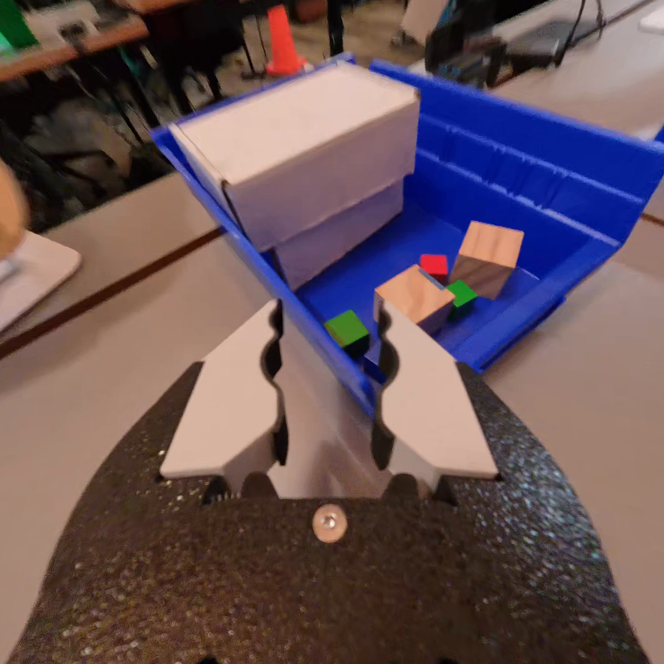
(1) What's the depth to point [546, 189]?
Solution: 20.0 cm
(2) How far is point [102, 113] from me, looking through this camera?
Solution: 241.6 cm
(3) What is the distance between the camera and point [15, 623]?
Solution: 15.4 cm
(4) Kindly provide the distance between point [288, 392] and point [588, 345].
Solution: 22.3 cm
(5) What's the camera depth reading for point [187, 500]?
Solution: 5.7 cm
